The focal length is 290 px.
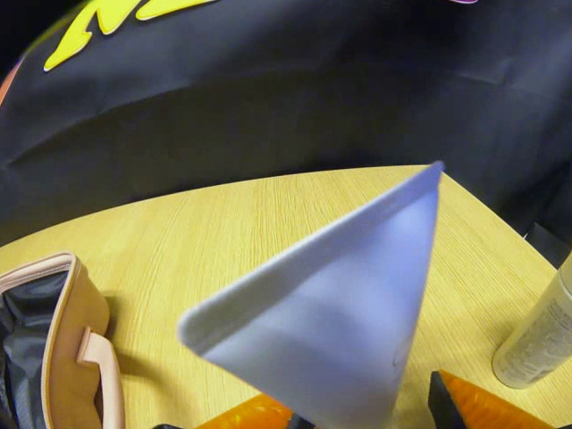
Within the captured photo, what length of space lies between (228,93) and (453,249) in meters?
0.357

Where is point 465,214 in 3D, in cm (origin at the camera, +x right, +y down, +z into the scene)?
(22.0, -0.7, 30.3)

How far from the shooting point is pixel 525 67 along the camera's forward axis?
1.011ft

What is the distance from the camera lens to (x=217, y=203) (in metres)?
0.387

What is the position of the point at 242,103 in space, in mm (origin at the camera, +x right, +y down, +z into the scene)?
(-70, -171, 361)

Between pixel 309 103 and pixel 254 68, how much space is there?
99 mm

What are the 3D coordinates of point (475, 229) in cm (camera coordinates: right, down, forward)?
(21.5, 1.4, 27.3)

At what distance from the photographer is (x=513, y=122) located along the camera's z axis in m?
0.376

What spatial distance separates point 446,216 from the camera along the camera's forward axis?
30.2 centimetres

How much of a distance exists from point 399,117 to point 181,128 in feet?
1.043

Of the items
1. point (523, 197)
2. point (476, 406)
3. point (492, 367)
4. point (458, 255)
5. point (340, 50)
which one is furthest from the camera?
point (523, 197)

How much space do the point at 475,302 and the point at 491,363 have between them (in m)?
0.066

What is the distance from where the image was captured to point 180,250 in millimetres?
308

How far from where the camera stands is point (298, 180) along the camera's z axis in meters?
0.415

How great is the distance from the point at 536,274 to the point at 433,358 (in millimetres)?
168

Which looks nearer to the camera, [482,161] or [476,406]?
[476,406]

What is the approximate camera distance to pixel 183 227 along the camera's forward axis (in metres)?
0.347

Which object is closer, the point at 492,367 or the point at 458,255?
the point at 492,367

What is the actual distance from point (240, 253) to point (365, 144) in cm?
26.4

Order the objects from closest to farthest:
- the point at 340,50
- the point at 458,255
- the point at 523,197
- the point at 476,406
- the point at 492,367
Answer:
the point at 476,406 → the point at 492,367 → the point at 458,255 → the point at 340,50 → the point at 523,197

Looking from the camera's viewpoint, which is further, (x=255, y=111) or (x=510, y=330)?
(x=255, y=111)

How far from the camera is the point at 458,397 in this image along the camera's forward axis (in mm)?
80

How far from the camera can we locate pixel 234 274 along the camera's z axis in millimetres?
260
